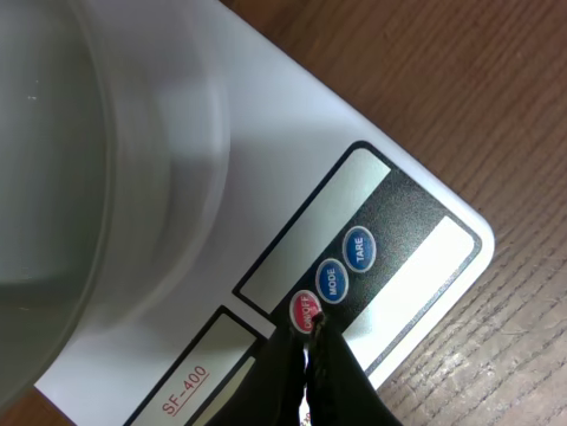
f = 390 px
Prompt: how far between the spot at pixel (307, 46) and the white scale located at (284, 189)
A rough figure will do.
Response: 0.06 m

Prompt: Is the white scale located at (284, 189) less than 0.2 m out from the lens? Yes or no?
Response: yes

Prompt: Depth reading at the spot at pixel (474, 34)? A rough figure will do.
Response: 0.13 m

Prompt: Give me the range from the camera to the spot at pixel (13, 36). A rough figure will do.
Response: 0.12 m

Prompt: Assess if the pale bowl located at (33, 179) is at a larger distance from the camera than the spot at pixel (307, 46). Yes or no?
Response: no

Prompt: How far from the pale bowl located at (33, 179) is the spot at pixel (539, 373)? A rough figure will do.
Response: 0.19 m

